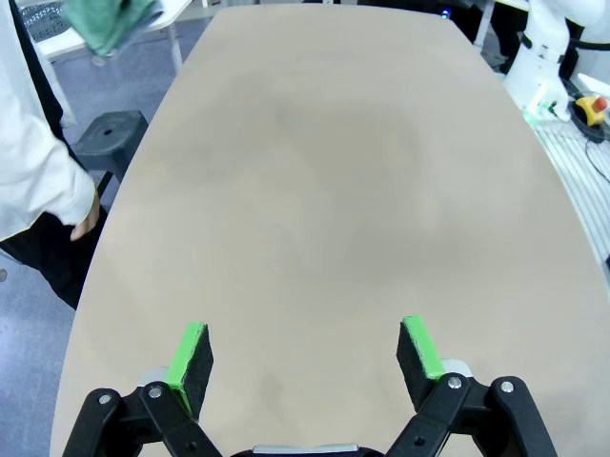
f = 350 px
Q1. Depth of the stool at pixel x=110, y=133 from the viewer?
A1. about 116.4 cm

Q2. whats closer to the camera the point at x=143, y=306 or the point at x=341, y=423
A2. the point at x=341, y=423

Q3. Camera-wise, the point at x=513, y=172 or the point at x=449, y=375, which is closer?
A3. the point at x=449, y=375

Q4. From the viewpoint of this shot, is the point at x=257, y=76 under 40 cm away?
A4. no

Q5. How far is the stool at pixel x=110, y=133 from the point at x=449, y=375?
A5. about 140.8 cm

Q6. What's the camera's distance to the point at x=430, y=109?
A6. about 47.3 cm

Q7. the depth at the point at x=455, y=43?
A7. about 62.8 cm

